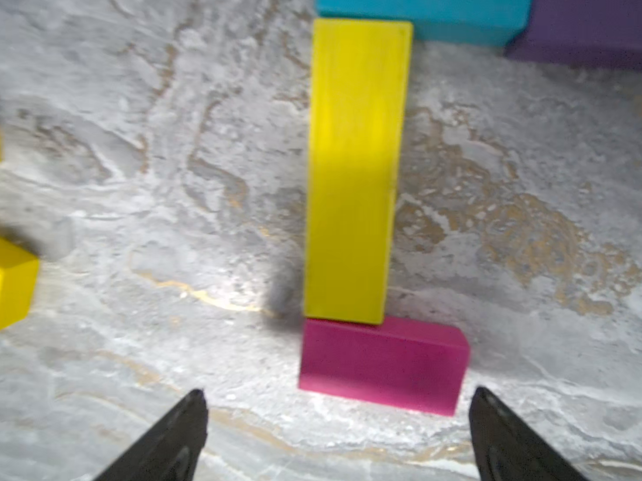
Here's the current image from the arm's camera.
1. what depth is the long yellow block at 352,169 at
9.5cm.
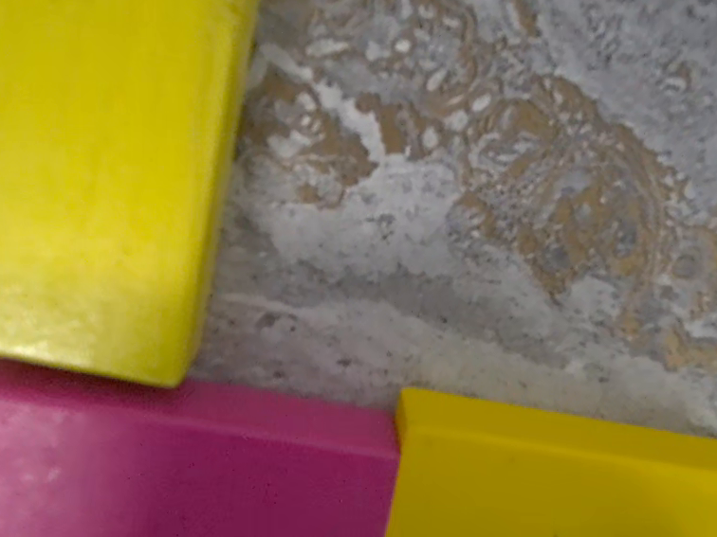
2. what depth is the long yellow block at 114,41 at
8.0cm.
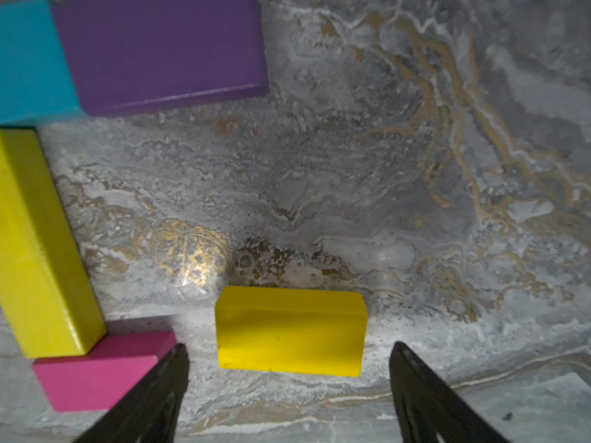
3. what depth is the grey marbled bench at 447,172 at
9.8cm.
